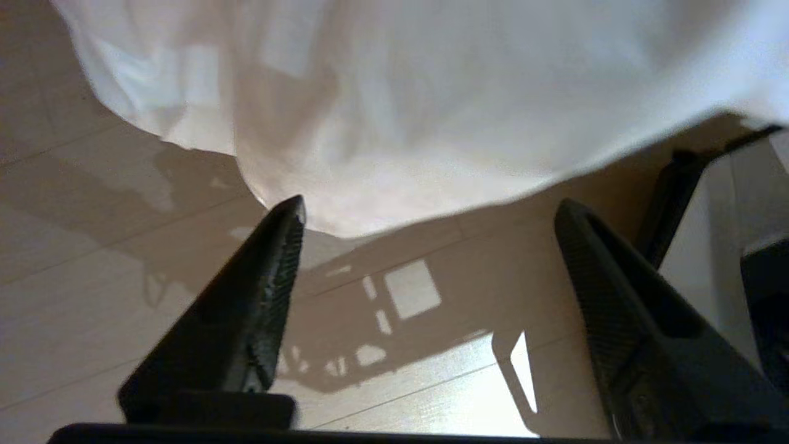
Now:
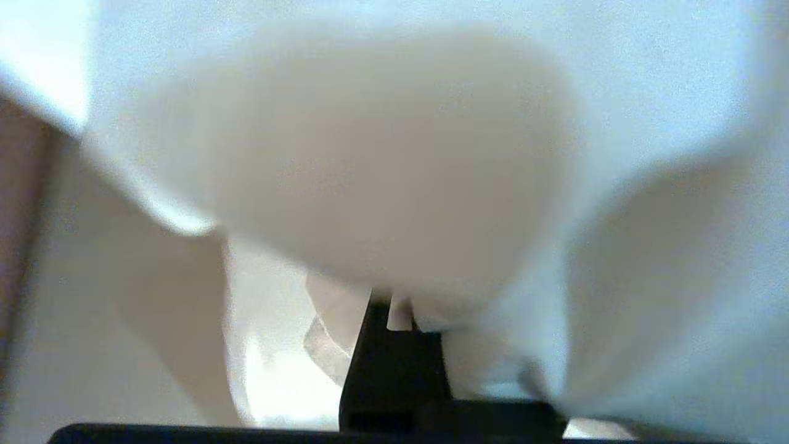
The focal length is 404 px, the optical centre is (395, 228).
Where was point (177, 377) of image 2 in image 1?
out of view
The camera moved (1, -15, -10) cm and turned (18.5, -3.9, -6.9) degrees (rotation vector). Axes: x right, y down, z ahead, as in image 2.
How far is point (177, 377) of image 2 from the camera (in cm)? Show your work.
In image 1: out of view, so can't triangulate
Estimated depth ≈ 21.0 cm
